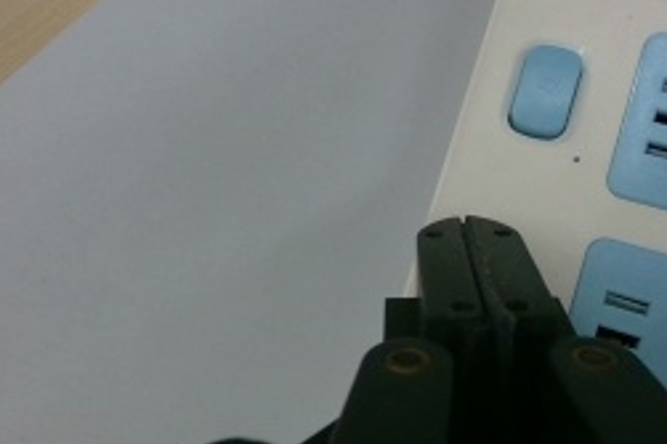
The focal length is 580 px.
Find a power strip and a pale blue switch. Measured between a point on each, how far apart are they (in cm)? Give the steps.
Power strip: pixel (657, 123), depth ≈ 11.0 cm
Pale blue switch: pixel (548, 75), depth ≈ 11.5 cm
Gap across the image ≈ 2.2 cm
Depth gap = 11.5 - 11.0 = 0.5 cm
Straight-line distance = √(gap across the image² + depth gap²) = √(2.2² + 0.5²) = 2.3 cm
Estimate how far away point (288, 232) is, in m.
0.154
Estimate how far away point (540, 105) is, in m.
0.114
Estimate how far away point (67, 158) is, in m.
0.172
